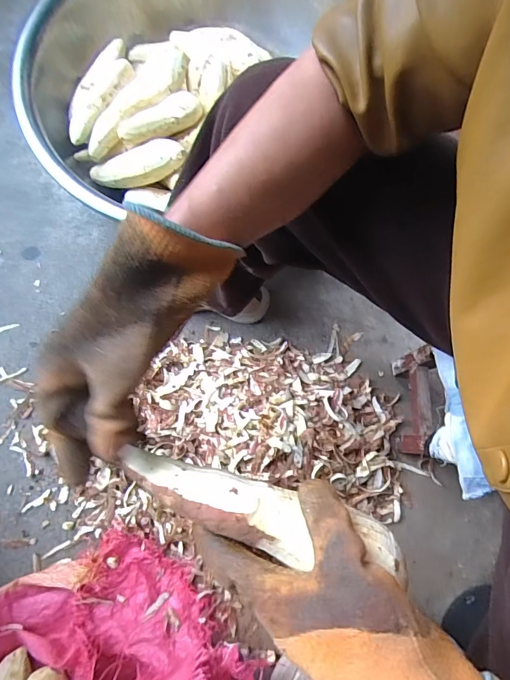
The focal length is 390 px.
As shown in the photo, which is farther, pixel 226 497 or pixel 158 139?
pixel 158 139

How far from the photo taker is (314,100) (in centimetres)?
25.2

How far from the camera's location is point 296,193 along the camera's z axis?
0.927ft

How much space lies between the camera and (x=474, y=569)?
69.6 centimetres

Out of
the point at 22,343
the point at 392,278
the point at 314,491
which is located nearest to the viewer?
the point at 314,491

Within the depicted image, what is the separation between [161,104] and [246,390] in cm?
53.1

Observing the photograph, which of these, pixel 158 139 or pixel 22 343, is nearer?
pixel 158 139

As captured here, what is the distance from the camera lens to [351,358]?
781 mm

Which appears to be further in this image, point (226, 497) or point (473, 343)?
point (226, 497)

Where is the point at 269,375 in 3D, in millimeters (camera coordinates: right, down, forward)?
(26, 64, 722)

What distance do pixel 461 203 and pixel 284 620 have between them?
0.858ft

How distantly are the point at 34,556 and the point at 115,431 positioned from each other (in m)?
0.612

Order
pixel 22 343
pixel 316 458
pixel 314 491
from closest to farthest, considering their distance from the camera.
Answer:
1. pixel 314 491
2. pixel 316 458
3. pixel 22 343

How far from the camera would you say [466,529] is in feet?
2.323

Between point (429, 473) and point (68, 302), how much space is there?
77.4 cm

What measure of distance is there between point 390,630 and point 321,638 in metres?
0.038

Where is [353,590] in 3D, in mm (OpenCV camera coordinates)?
(57, 144, 226)

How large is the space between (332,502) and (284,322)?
1.820 ft

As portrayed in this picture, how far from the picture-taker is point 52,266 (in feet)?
2.672

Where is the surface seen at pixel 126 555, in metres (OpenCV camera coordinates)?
(-0.221, 0.372, 0.679)

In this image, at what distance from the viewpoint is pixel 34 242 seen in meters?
0.825

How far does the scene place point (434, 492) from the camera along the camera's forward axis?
2.357 feet

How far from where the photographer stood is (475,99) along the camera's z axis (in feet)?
0.625
